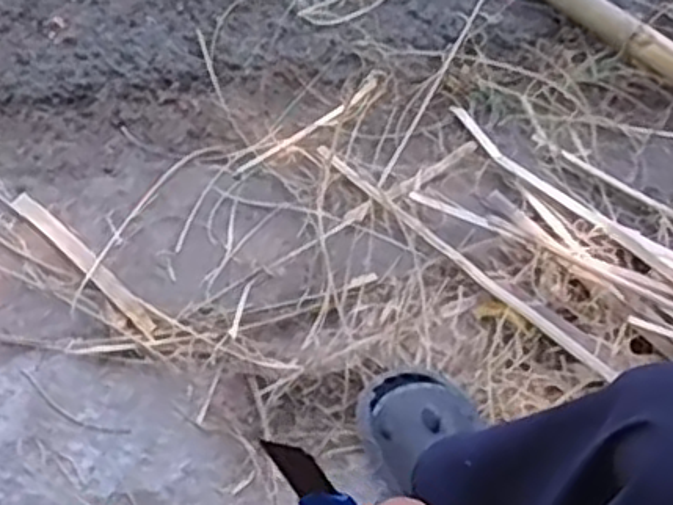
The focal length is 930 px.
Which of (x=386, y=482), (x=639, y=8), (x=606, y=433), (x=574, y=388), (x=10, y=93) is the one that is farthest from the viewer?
(x=639, y=8)

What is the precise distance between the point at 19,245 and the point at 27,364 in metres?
0.164

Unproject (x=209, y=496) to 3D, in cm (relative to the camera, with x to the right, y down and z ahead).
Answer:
(-13.9, 26.7, 101.8)

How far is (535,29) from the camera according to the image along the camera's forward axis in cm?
143.2

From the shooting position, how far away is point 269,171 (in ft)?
4.162

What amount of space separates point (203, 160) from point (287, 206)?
0.463 ft

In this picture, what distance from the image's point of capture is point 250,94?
132.1cm

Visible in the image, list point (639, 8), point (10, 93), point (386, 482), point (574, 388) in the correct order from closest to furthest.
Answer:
point (386, 482), point (574, 388), point (10, 93), point (639, 8)

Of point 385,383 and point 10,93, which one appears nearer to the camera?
point 385,383

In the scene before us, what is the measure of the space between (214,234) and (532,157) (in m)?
0.471

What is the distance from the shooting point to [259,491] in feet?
3.330

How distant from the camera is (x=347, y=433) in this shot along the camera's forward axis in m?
1.076

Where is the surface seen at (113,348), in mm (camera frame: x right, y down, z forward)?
(-267, 116, 1115)

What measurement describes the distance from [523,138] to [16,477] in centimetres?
81.4

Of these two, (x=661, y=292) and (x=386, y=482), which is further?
(x=661, y=292)

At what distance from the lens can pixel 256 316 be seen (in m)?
1.153

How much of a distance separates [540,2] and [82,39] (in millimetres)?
695

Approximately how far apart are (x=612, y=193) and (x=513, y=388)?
1.183 ft

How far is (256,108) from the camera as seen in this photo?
1.314 metres

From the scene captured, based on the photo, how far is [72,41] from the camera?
4.365 feet

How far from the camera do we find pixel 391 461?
1.006 meters

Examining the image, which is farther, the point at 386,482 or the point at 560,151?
the point at 560,151

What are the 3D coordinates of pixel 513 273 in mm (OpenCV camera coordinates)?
(232, 28, 1209)
